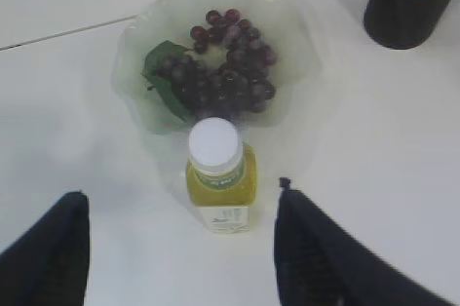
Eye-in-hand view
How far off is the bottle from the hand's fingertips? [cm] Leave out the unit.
25.5
